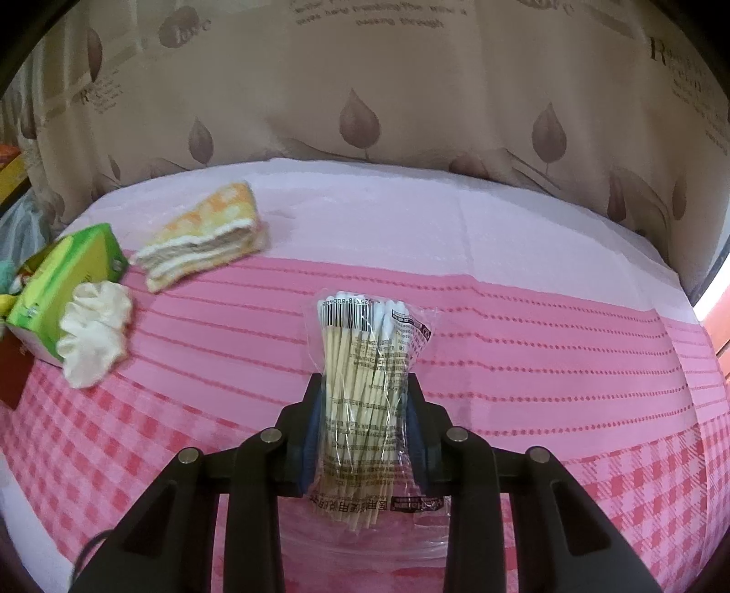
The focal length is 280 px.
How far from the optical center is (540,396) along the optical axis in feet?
0.444

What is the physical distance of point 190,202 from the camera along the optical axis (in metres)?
0.303

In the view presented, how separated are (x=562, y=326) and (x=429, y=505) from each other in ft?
0.532

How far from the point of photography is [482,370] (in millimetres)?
149

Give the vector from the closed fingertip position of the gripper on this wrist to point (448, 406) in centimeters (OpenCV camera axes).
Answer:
(4.3, 1.4, 0.7)

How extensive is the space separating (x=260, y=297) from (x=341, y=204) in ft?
0.454

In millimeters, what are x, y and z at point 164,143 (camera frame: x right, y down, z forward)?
(-364, -303, 349)

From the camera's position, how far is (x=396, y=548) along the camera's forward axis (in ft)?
0.292

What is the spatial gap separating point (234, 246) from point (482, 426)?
0.216 meters

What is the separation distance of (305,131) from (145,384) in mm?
352

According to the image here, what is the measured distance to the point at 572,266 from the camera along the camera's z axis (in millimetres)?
215

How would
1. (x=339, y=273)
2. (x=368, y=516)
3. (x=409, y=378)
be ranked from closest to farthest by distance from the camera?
1. (x=368, y=516)
2. (x=409, y=378)
3. (x=339, y=273)

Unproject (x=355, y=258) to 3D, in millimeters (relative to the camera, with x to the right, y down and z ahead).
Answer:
(-7, -39, 214)

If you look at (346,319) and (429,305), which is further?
(429,305)

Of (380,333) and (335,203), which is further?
(335,203)

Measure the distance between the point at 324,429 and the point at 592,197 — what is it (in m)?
0.461

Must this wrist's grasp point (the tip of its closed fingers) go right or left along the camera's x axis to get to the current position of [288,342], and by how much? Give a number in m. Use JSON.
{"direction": "left", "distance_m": 0.046}

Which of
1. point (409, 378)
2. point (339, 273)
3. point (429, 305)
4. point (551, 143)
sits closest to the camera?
point (409, 378)

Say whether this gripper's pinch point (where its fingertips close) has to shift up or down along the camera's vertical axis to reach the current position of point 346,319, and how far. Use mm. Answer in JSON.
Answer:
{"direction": "up", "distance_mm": 32}

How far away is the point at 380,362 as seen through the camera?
109 millimetres

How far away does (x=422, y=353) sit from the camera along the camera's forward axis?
0.158m

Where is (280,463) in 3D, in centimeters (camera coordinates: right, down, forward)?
(-2.3, 4.3, 6.8)

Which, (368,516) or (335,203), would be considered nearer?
(368,516)

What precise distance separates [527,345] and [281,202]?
0.266 meters

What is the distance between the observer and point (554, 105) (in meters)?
0.221

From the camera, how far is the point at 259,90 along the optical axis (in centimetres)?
28.2

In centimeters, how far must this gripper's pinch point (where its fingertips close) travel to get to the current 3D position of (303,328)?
6.1
